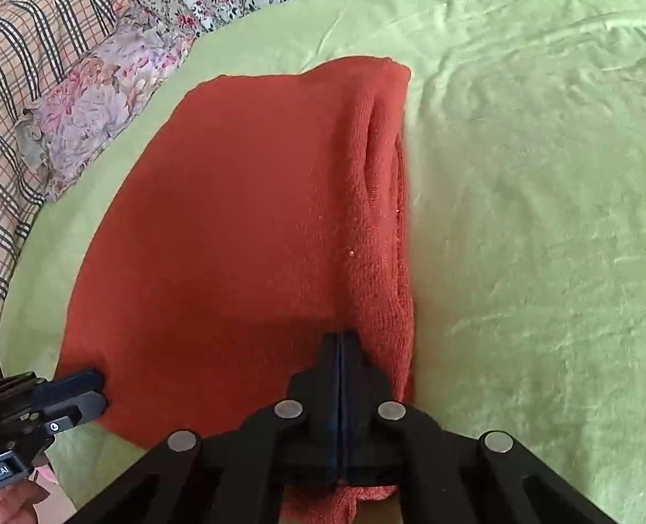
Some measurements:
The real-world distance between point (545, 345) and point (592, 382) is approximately 21 mm.
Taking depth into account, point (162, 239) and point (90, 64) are 667 mm apart.
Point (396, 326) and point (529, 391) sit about 50 mm from each other.
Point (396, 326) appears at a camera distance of 114 mm.
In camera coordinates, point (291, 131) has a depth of 198 mm.
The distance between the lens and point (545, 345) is 89 mm.
